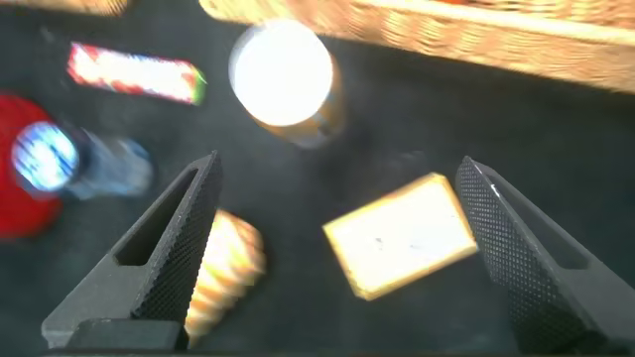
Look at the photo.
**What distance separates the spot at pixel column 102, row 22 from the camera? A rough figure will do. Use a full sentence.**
As far as I can tell, the spot at pixel column 102, row 22 is 31 centimetres from the camera.

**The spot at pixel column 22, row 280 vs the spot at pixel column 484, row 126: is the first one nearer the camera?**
no

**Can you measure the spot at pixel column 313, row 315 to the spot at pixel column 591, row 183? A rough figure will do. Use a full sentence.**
The vector from the spot at pixel column 313, row 315 to the spot at pixel column 591, row 183 has a length of 23 centimetres.

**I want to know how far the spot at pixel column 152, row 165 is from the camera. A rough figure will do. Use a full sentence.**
The spot at pixel column 152, row 165 is at a depth of 30 centimetres.

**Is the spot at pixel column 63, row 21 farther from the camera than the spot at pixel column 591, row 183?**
yes

